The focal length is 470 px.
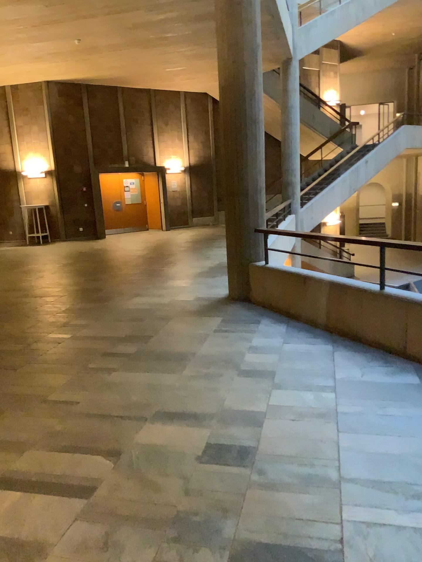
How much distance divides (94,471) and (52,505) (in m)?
0.29

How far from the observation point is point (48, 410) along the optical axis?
3305 millimetres

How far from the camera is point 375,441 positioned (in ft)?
8.82

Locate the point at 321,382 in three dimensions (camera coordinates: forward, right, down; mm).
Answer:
(3518, 835, 809)

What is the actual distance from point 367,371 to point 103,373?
2.14m

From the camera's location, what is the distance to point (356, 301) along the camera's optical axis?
437 cm

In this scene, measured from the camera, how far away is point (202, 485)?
239 centimetres

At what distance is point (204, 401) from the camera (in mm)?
3299

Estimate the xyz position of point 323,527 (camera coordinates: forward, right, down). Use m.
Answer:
(2.04, 0.49, 1.10)

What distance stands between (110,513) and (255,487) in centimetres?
71

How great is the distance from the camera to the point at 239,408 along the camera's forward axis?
318cm

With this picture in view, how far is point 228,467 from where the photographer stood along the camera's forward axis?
252 cm

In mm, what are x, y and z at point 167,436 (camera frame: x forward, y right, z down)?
(2861, -264, 995)

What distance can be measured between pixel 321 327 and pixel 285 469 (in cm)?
249

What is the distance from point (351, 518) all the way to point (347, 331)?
254 cm

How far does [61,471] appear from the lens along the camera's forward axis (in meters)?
2.56

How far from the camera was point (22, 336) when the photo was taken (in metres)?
4.95
